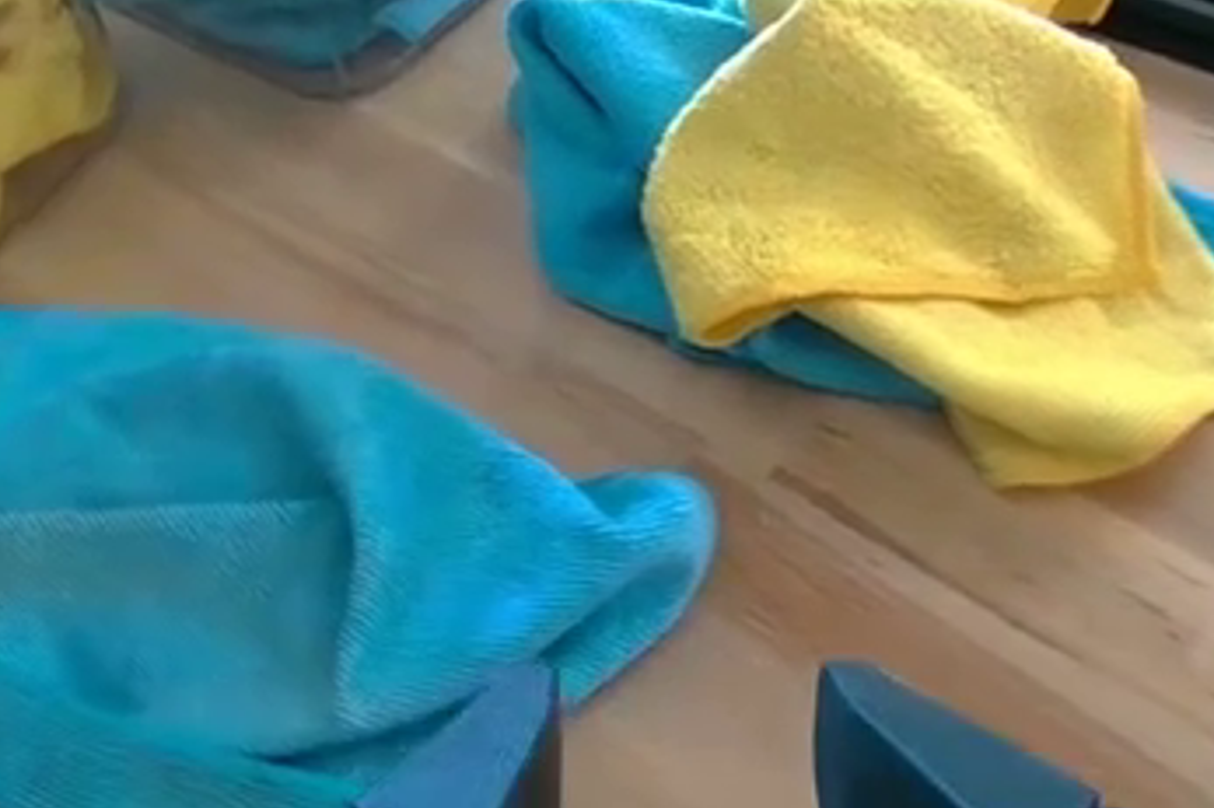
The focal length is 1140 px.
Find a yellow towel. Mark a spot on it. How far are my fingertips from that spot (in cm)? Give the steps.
Where the fingertips would meet: at (705, 708), depth: about 10.9 cm
Yellow towel: at (904, 187), depth: about 31.5 cm
Forward = object depth - fingertip depth = 31.5 - 10.9 = 20.6 cm
Right of the fingertips: about 7.5 cm
Down from the fingertips: about -11.0 cm
Distance = sqrt(forward^2 + right^2 + down^2) = sqrt(20.6^2 + 7.5^2 + (-11.0)^2) = 24.5 cm
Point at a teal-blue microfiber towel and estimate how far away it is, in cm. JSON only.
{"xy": [229, 554], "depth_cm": 30.7}
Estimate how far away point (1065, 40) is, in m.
0.316
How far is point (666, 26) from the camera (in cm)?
35.2
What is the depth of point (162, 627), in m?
0.303
